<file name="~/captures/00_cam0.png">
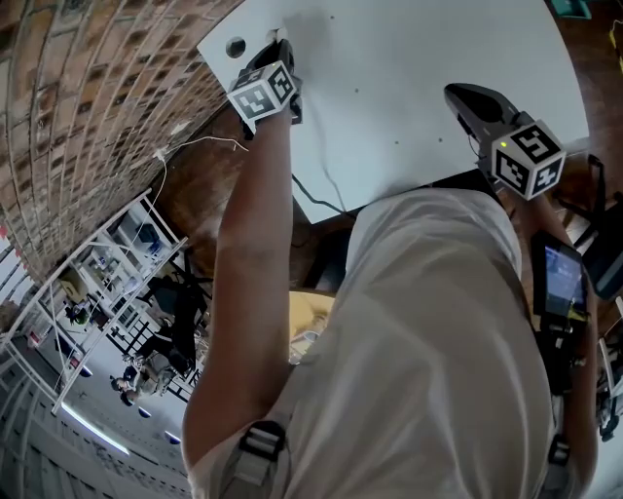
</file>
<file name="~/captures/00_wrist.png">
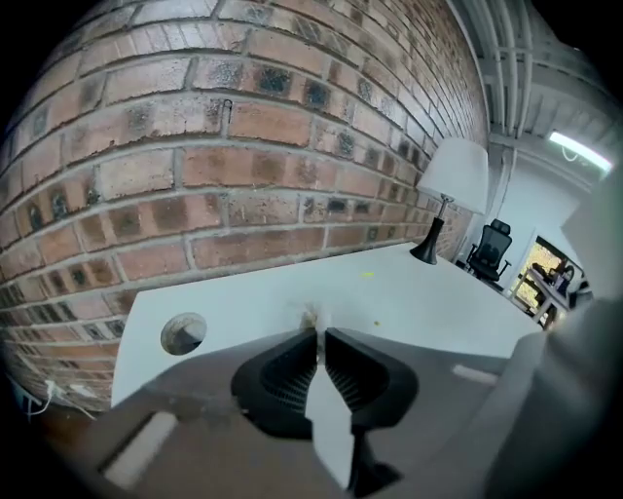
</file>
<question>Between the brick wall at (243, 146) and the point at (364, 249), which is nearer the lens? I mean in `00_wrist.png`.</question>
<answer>the brick wall at (243, 146)</answer>
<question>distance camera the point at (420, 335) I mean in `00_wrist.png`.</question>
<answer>170 mm</answer>
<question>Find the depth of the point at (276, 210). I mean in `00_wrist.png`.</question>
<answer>221 mm</answer>
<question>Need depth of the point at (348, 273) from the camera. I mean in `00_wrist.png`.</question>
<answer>285 mm</answer>
